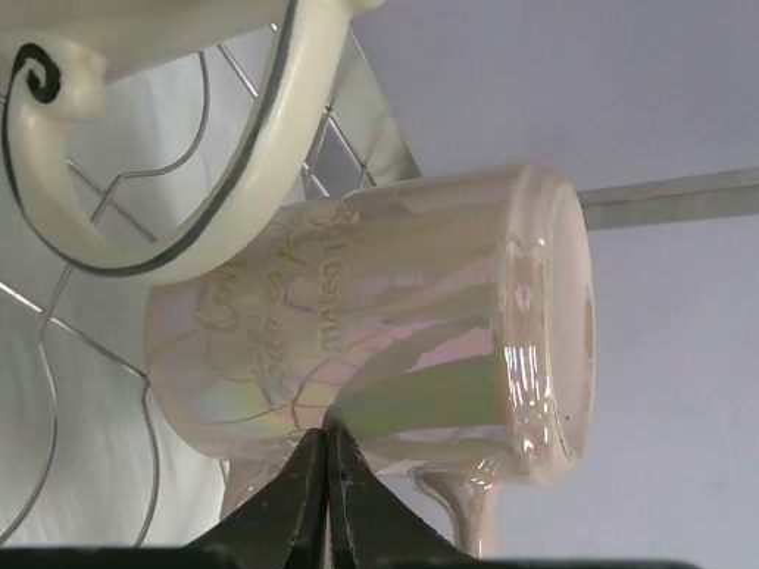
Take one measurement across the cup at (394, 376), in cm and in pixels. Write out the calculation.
True size ≈ 11.7 cm
Edge pixels: (164, 411), (593, 346)
Apparent size = √((593 − 164)² + (411 − 346)²) = 434 px
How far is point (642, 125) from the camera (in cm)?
30.0
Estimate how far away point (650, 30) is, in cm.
28.9
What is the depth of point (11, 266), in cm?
14.3
